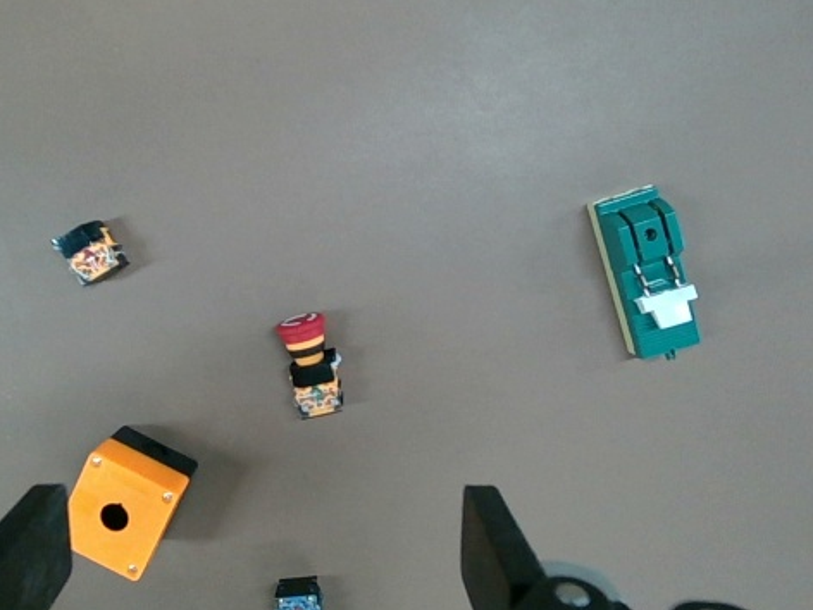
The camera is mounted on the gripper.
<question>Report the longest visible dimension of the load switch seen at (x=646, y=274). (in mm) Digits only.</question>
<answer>124</answer>
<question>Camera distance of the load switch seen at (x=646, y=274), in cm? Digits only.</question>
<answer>46.9</answer>
